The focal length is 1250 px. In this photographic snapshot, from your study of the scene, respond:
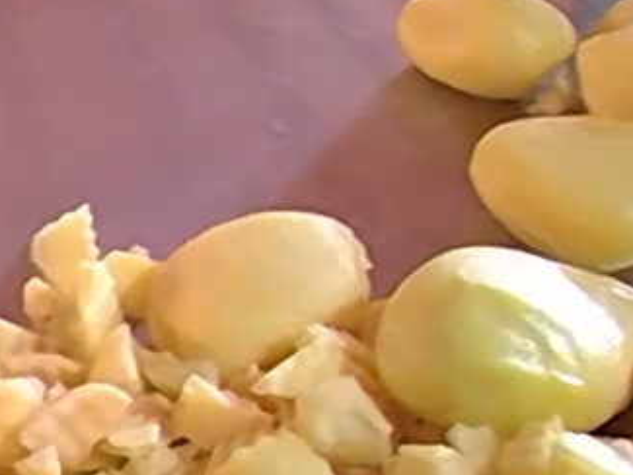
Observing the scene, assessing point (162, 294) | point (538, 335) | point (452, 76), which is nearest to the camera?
point (538, 335)

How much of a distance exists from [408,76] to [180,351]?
0.21 m

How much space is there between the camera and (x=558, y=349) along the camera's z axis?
36.7 cm

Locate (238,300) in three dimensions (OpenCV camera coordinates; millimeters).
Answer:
(-25, 20, 403)

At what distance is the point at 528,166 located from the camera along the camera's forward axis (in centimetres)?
46.3

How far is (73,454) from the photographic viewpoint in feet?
1.18

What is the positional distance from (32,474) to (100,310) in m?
0.07

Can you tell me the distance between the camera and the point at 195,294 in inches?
16.14

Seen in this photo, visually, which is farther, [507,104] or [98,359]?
[507,104]

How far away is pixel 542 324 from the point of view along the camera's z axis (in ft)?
1.21

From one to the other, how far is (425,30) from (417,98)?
3.4cm

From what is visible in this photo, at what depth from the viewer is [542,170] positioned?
1.515ft

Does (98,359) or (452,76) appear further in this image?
(452,76)

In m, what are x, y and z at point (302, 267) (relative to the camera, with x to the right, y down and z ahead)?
(-0.004, 0.010, 0.406)

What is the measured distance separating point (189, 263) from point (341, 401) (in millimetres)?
85

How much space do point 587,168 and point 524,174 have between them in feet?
0.08

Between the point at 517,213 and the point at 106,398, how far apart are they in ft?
0.57

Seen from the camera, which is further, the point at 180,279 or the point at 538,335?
the point at 180,279

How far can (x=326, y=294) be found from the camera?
40.3 centimetres

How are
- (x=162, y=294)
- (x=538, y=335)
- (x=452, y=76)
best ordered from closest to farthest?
(x=538, y=335), (x=162, y=294), (x=452, y=76)

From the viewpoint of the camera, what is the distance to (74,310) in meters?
0.42

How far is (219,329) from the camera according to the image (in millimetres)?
399

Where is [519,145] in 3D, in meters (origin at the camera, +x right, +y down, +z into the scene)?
(0.075, -0.034, 0.471)
